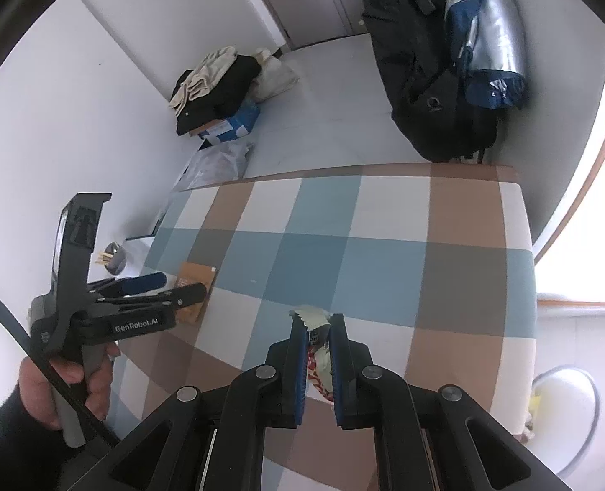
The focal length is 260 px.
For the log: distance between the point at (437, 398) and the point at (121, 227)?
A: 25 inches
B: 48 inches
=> B
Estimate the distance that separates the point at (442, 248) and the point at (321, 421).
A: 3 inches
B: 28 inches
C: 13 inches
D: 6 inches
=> D
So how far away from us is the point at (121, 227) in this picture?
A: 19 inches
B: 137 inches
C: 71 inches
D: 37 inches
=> D
